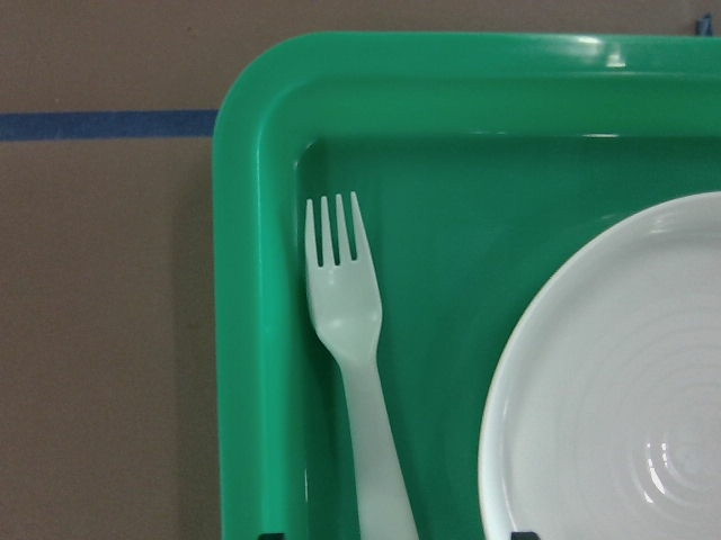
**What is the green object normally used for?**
It is a tray, normally used for carrying or holding food and dishes.

**Estimate how far the spot at (385, 267) lies from the green tray seen at (252, 338) in the physical scene. Use cm. Just the number.**
5.4

**How far is the fork seen at (355, 371) from me, looking through this camera, in cm? Just the number.**
19.1

**Please report the distance between the lens and the plate seen at (610, 394). Use cm. Just the number.**
20.2

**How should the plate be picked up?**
Grip it firmly by the rim and keep it level as you lift it.

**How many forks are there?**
There is one fork.

**What distance is there between the fork seen at (355, 371) and the plate seen at (610, 394), in cm? Just the number.**
9.4

